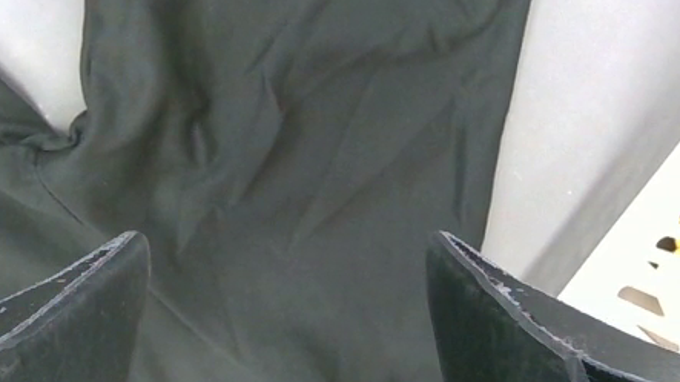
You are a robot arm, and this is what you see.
the sleeve located at <301, 52> distance along gripper axis = 3.5 in.
